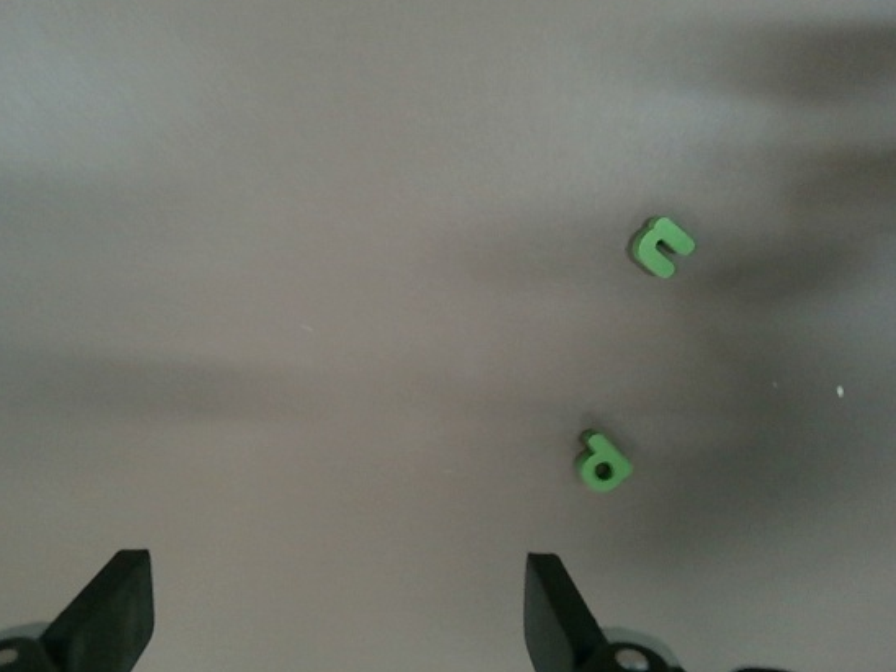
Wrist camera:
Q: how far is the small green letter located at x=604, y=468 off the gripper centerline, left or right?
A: Right 134mm
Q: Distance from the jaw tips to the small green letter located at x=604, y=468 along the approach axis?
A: Approximately 181mm
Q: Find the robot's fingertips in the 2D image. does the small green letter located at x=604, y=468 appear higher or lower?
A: Higher
